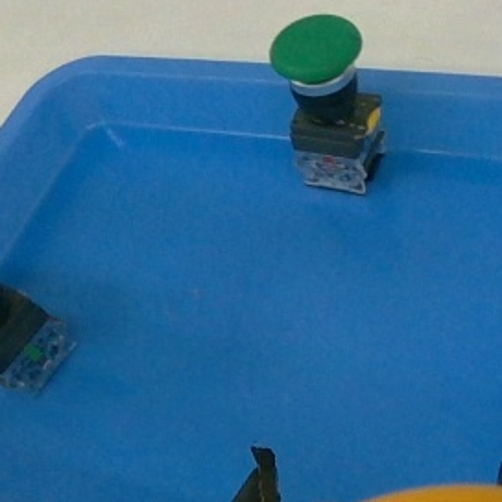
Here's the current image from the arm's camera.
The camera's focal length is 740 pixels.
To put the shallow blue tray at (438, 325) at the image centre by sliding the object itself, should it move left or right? left
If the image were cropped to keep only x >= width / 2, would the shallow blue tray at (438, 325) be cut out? no
